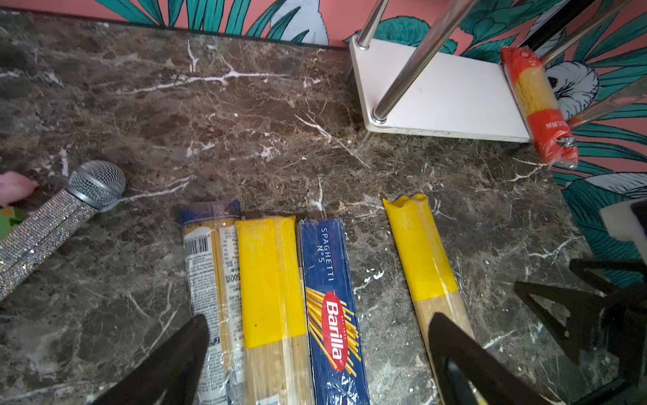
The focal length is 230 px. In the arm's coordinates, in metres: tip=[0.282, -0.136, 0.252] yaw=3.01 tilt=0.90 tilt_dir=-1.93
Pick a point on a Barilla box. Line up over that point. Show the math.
Barilla box: pixel (333, 328)
Going straight down, the gripper lands at: (269, 310)
Offset right in the picture ≈ 0.081 m
Offset up in the picture ≈ -0.020 m
Picture right, in the arm's axes = (cos(yaw), sin(yaw)) = (cos(3.01), sin(3.01)) = (-0.991, 0.131)
Picture up, in the arm's axes = (-sin(yaw), cos(yaw)) = (-0.131, -0.991)
Move = offset right × picture right + offset up × picture up = 0.081 × (-0.991, 0.131) + (-0.020) × (-0.131, -0.991) = (-0.078, 0.030) m
Goal = tip + move = (0.282, -0.136) + (-0.078, 0.030) = (0.204, -0.106) m
Length of the move = √((-0.078)² + 0.030²) = 0.084 m
Lined up to begin with (within 0.02 m)? 0.084 ≥ 0.02, so no
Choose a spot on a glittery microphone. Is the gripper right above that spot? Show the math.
Glittery microphone: pixel (93, 191)
Going straight down, the gripper lands at: (269, 310)
Offset right in the picture ≈ -0.209 m
Offset up in the picture ≈ 0.120 m
Picture right, in the arm's axes = (cos(yaw), sin(yaw)) = (cos(3.01), sin(3.01)) = (-0.991, 0.131)
Picture up, in the arm's axes = (-sin(yaw), cos(yaw)) = (-0.131, -0.991)
Move = offset right × picture right + offset up × picture up = -0.209 × (-0.991, 0.131) + 0.120 × (-0.131, -0.991) = (0.191, -0.146) m
Goal = tip + move = (0.282, -0.136) + (0.191, -0.146) = (0.473, -0.282) m
Length of the move = √(0.191² + (-0.146)²) = 0.240 m
Lined up (within 0.02 m)? 0.240 ≥ 0.02, so no
